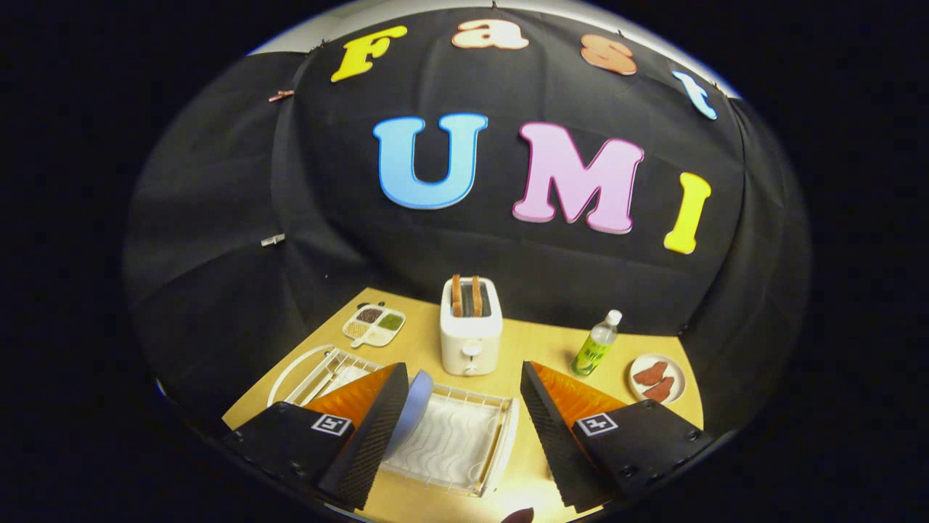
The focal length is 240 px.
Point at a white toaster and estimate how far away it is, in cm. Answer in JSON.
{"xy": [471, 327], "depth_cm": 42.3}
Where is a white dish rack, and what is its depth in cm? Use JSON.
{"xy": [453, 442], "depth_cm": 31.5}
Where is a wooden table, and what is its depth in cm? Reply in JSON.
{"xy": [536, 349], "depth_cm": 56.5}
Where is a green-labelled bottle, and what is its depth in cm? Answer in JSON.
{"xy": [596, 344], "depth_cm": 41.3}
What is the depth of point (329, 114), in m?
0.515
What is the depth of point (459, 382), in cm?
46.0
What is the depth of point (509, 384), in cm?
46.1
